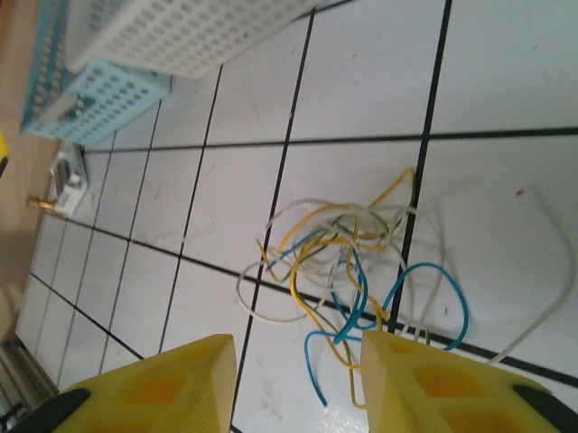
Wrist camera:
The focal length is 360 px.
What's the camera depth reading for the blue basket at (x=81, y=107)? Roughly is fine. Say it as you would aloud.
Thirty-eight centimetres.
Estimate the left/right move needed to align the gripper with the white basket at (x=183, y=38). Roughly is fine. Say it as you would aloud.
Left: eight centimetres.
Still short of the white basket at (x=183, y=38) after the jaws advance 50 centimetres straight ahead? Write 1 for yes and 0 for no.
0
